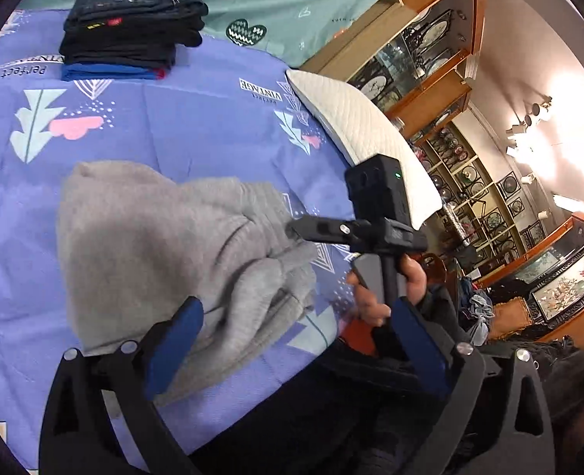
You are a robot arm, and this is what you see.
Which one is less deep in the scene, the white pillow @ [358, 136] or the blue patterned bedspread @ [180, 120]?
the blue patterned bedspread
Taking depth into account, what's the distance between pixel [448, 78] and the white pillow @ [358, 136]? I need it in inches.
109.7 inches
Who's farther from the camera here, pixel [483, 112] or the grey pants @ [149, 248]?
pixel [483, 112]
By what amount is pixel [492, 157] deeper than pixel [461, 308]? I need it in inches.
67.6 inches
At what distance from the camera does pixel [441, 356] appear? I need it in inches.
2.6 inches
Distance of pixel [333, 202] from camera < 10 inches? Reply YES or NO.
NO
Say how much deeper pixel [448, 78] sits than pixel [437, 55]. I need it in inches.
25.6 inches
